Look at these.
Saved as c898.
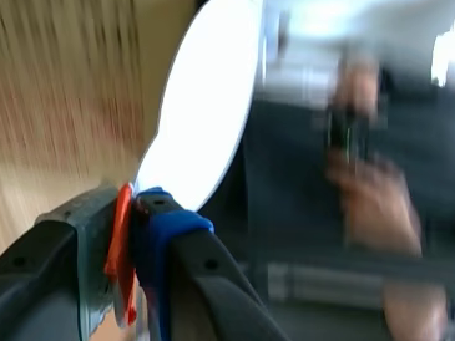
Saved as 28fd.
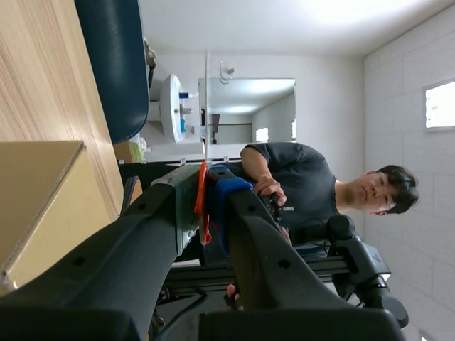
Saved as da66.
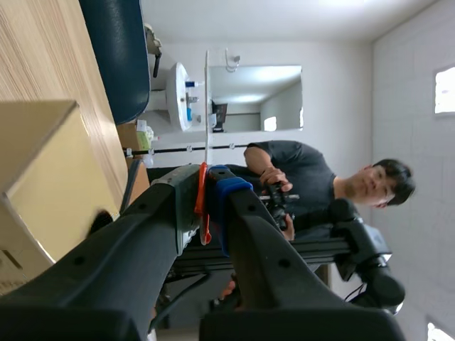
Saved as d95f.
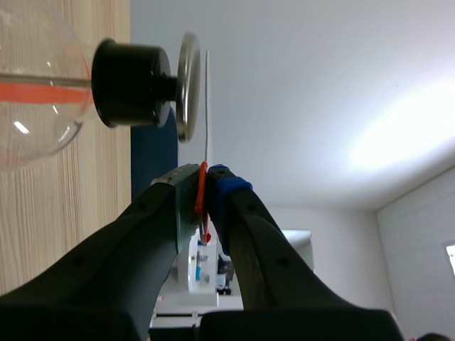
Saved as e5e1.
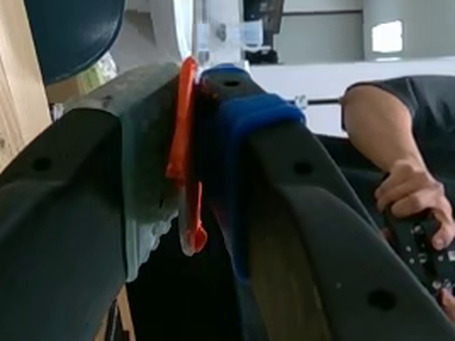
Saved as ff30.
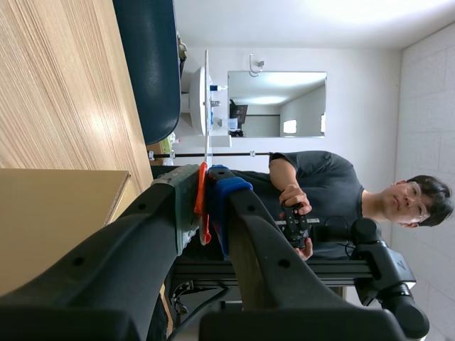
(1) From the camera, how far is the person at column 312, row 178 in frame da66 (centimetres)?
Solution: approx. 115.9 cm
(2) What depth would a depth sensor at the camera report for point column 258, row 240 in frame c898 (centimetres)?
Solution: approx. 82.8 cm
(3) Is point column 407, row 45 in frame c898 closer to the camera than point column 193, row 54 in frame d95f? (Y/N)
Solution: N
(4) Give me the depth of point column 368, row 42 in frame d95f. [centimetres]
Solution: approx. 112.2 cm
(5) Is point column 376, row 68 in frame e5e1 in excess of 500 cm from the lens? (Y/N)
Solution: N
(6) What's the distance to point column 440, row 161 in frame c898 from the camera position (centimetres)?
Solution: approx. 99.3 cm
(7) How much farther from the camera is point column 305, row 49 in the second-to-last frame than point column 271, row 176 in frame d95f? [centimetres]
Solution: 59.9 cm
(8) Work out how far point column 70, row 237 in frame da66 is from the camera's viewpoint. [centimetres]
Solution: approx. 18.7 cm
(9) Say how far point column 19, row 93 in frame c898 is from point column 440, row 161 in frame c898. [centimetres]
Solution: approx. 96.1 cm
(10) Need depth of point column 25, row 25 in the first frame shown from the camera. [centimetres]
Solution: approx. 14.4 cm
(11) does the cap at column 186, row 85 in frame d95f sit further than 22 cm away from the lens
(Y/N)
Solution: N
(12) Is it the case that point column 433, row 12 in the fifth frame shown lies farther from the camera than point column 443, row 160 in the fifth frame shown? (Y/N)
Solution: Y
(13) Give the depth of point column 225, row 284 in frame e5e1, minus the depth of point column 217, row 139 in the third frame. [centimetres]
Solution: -170.2 cm
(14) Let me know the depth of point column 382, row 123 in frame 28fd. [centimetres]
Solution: approx. 247.7 cm
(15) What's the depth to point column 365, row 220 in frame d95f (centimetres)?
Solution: approx. 280.1 cm
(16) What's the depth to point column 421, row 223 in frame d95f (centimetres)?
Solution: approx. 221.4 cm
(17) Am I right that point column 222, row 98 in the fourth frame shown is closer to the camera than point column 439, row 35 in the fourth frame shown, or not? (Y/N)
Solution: N
